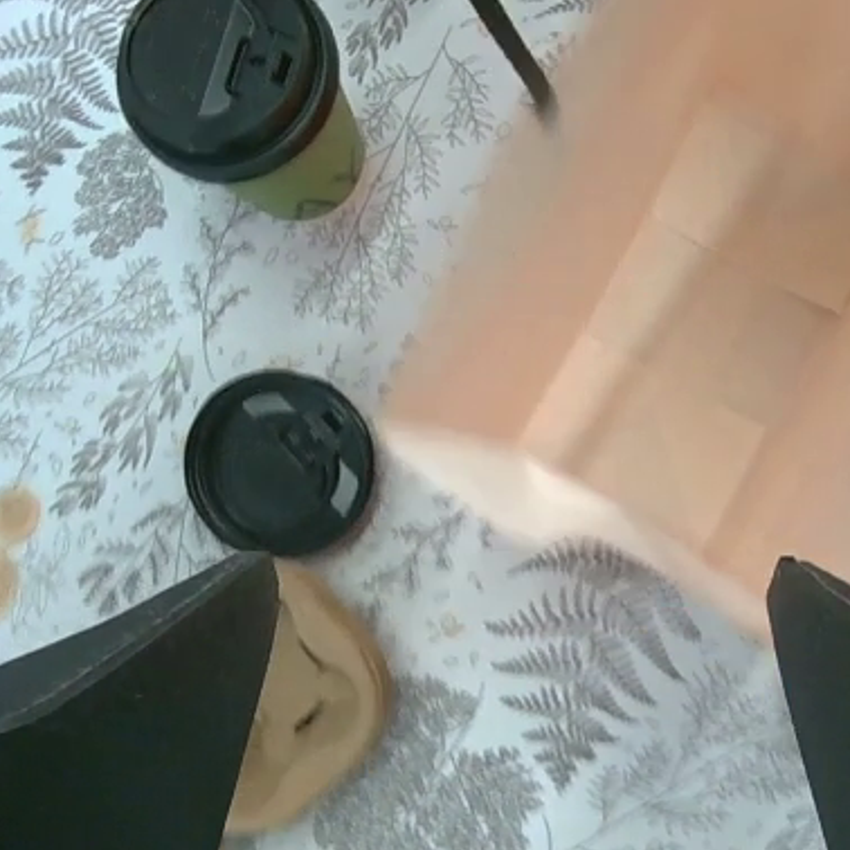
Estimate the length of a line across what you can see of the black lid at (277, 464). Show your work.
True span ≈ 9.4 cm
Edges: (185, 464), (374, 464)
Span in pixels = 374 - 185 = 189 px
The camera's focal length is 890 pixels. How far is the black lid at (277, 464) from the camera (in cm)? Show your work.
Depth = focal length × true span / span in pixels = 890 × 9.4 / 189 = 44.3 cm
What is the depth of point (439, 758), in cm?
44.2
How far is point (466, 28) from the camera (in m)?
0.458
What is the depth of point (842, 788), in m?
0.116
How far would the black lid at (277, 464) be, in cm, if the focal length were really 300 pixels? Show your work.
Depth = focal length × true span / span in pixels = 300 × 9.4 / 189 = 14.9 cm
